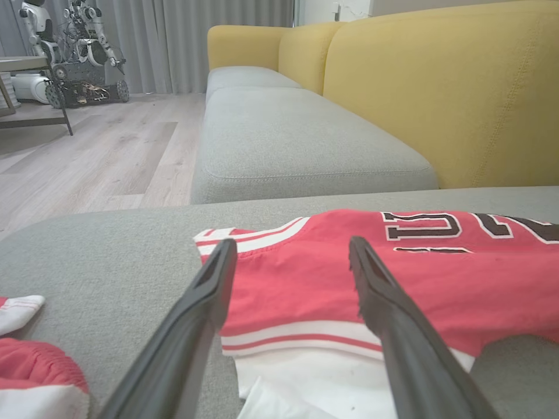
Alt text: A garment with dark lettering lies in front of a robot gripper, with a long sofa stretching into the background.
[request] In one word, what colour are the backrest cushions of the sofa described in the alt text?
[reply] Yellow
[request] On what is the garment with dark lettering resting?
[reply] The garment is resting on a grey upholstered seat.
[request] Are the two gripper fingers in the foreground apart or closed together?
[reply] Apart
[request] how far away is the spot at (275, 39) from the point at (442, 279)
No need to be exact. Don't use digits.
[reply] Nine feet
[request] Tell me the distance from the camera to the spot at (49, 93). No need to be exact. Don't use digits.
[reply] Eight feet
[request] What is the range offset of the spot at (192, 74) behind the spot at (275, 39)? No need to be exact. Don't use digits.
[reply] Three feet
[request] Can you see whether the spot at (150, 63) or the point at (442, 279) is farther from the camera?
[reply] The spot at (150, 63)
